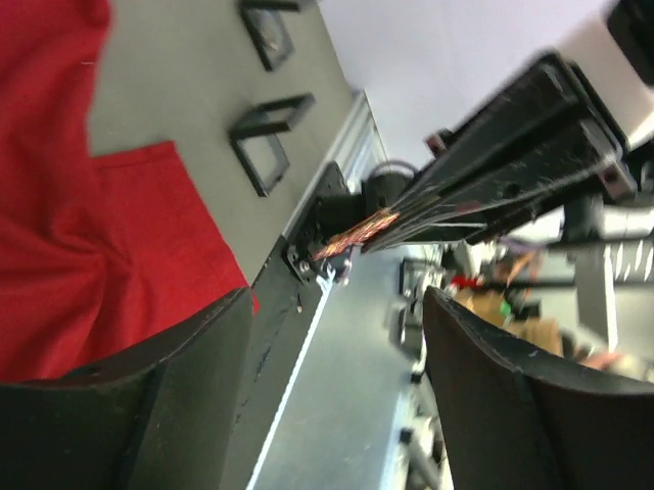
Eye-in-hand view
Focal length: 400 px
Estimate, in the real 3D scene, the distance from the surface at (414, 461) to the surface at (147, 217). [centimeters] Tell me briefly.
roughly 74.8 centimeters
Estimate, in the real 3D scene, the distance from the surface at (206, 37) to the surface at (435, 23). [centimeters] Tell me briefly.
roughly 38.1 centimeters
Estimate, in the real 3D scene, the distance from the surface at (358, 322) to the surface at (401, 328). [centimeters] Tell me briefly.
roughly 19.8 centimeters
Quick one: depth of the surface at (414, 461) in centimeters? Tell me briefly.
Its depth is about 80.8 centimeters.
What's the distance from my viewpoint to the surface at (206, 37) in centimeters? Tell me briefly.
About 38.4 centimeters from the camera.
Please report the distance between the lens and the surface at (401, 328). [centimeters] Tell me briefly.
Depth: 80.3 centimeters.
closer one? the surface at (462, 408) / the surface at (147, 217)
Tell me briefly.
The closer one is the surface at (462, 408).
